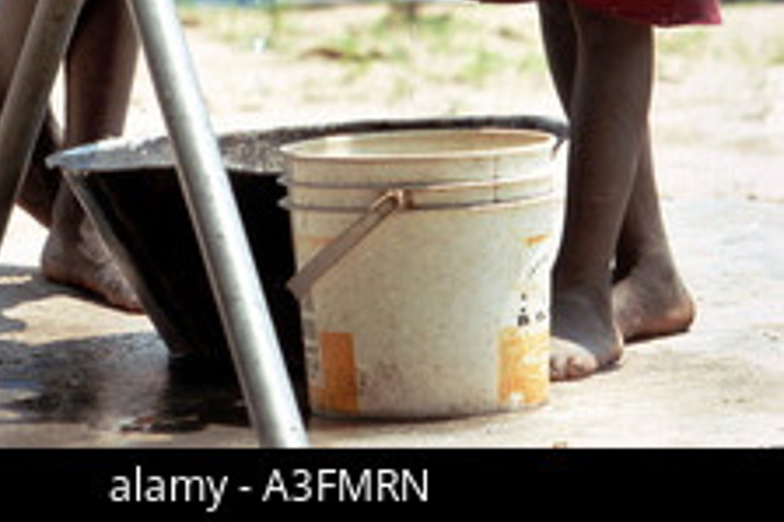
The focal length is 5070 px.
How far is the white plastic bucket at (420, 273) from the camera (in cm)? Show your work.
Edges: (420, 131), (420, 420)
Real size: about 29.7 cm
Apparent size = 420 - 131 = 289 px
Depth = focal length * real size / apparent size = 5070 * 29.7 / 289 = 521.0 cm
